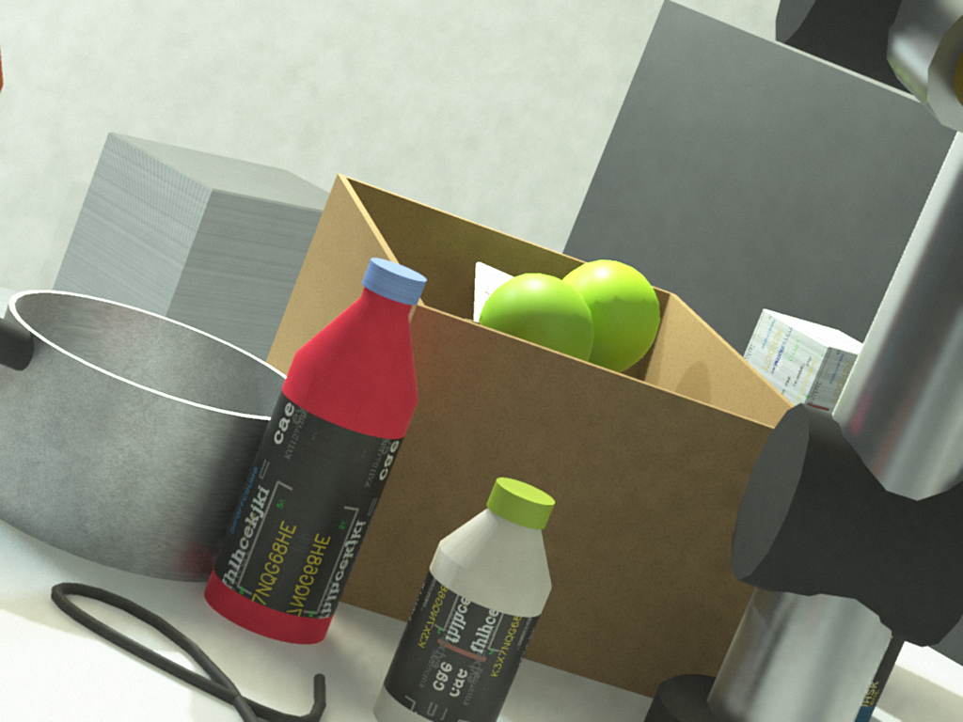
depth at the pot seen at (124, 438): 115 cm.
depth at the point at (909, 87): 102 cm.
depth at the point at (292, 380): 115 cm.
depth at the point at (25, 44): 445 cm.
depth at the bottle seen at (322, 466): 114 cm.
depth at the point at (794, 625): 117 cm.
